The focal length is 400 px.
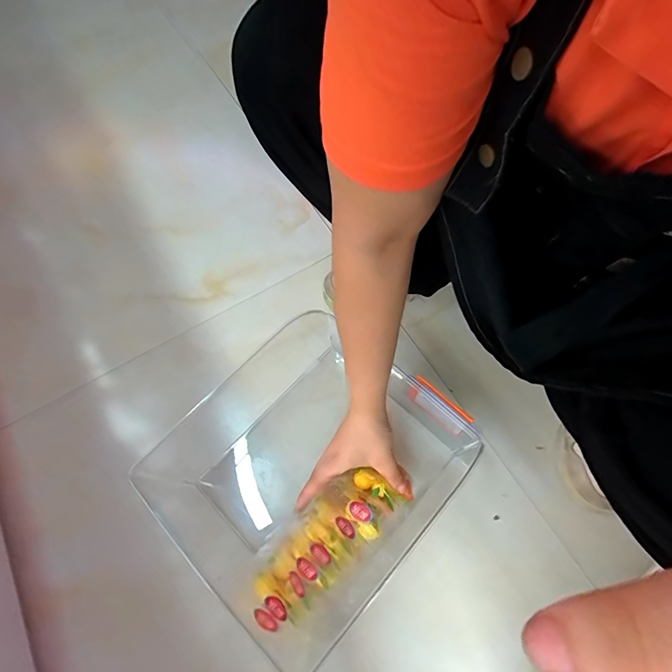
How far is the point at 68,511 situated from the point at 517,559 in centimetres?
56.6

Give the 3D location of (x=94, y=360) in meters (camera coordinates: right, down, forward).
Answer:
(-0.433, 0.044, 0.724)

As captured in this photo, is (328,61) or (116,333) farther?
(116,333)

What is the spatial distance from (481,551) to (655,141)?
18.06 inches

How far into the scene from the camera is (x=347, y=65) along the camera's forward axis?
22.2cm

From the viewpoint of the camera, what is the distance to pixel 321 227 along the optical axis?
67.5cm

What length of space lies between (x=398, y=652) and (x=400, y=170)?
19.79 inches

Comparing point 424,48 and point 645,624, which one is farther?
point 424,48

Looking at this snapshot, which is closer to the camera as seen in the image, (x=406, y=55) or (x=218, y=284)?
(x=406, y=55)

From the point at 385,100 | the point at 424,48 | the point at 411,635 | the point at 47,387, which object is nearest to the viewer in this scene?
the point at 424,48

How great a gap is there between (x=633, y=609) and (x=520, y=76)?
0.762 feet

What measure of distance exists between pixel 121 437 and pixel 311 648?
1.161 feet

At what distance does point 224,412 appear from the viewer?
0.56 metres

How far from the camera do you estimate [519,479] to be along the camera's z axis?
1.686ft

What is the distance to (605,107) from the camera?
189 millimetres

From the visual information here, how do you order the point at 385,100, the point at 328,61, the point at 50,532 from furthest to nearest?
1. the point at 50,532
2. the point at 328,61
3. the point at 385,100

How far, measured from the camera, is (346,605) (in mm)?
455

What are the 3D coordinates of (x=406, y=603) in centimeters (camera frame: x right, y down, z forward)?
(8.4, 31.6, 47.6)

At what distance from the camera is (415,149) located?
0.786 feet

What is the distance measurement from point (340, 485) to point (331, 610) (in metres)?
0.14

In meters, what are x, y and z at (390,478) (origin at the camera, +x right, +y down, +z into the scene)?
(0.059, 0.156, 0.443)

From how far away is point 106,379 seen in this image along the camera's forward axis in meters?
0.58

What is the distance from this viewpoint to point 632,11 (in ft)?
0.43
